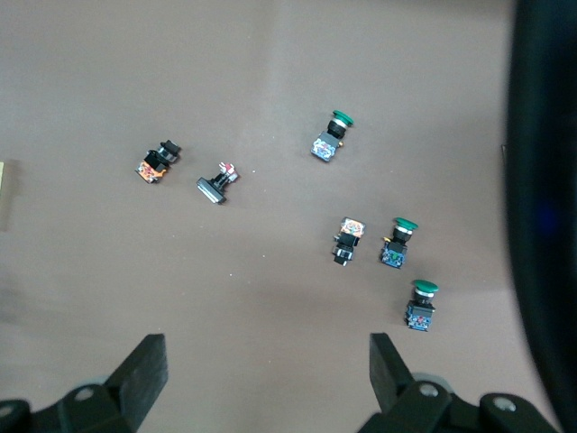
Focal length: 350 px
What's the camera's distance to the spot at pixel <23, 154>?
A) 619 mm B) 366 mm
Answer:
A) 619 mm
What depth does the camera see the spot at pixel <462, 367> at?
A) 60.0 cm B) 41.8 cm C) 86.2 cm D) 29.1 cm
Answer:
A) 60.0 cm
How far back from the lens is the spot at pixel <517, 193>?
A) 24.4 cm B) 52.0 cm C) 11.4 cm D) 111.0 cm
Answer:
A) 24.4 cm
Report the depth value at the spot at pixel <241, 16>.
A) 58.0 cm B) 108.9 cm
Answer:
A) 58.0 cm
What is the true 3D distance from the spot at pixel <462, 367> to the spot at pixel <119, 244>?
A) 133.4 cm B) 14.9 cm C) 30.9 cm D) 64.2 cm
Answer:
D) 64.2 cm
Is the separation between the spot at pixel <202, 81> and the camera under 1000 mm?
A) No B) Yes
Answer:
B) Yes
